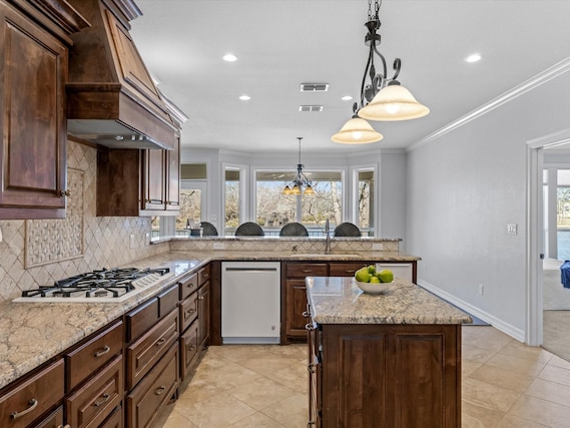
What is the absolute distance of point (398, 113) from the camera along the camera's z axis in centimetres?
179

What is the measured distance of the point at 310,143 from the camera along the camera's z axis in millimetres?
7233

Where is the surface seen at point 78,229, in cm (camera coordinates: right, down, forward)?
(-141, 10, 258)

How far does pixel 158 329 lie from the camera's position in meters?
2.28

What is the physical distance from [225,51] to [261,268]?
6.65 ft

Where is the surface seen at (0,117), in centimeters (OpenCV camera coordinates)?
(-98, -33, 130)

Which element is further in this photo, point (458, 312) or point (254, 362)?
point (254, 362)

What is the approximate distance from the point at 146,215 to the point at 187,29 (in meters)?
1.42

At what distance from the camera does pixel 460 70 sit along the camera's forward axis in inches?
135

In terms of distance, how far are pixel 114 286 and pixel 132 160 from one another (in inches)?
44.9

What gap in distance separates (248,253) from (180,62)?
202cm

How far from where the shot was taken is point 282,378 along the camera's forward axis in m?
3.09

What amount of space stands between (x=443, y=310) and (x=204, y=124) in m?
4.77

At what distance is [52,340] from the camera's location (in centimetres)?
135

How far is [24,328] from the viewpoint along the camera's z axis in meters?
1.48

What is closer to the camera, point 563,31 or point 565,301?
point 563,31

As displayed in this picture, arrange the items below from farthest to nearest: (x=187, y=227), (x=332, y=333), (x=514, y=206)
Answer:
(x=187, y=227) > (x=514, y=206) > (x=332, y=333)

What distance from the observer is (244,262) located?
3804mm

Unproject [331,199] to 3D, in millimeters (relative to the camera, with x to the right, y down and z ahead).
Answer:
(1057, -322, 8589)

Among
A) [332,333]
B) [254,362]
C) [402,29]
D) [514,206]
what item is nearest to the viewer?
[332,333]

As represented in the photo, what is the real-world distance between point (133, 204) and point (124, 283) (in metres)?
0.84

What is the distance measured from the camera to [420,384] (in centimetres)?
170

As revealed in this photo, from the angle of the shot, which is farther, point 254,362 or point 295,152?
point 295,152
